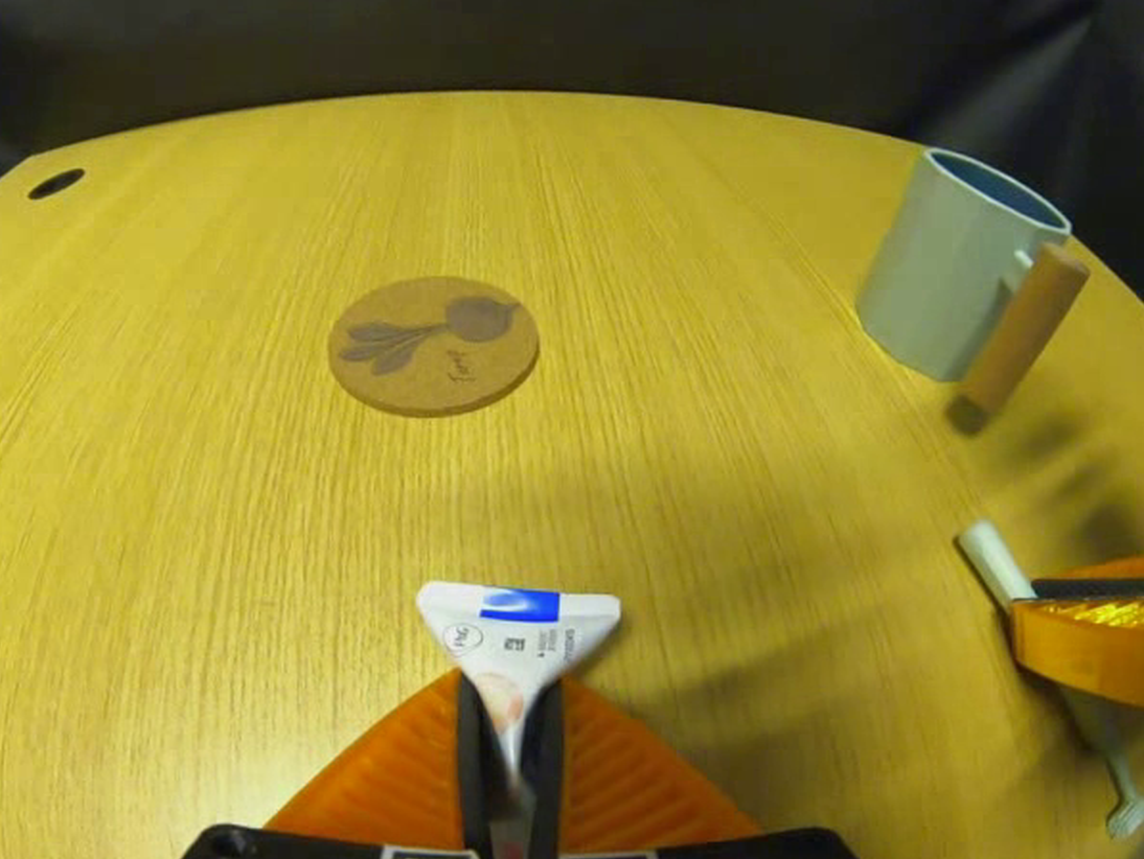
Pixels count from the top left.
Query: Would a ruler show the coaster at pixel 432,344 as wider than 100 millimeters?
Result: No.
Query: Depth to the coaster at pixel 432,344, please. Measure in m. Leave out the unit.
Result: 0.243
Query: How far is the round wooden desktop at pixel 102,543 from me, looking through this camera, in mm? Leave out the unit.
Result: 176
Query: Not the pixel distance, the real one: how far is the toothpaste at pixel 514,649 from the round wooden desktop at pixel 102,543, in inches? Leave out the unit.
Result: 5.9
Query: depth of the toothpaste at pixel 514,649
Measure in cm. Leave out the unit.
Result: 13.8
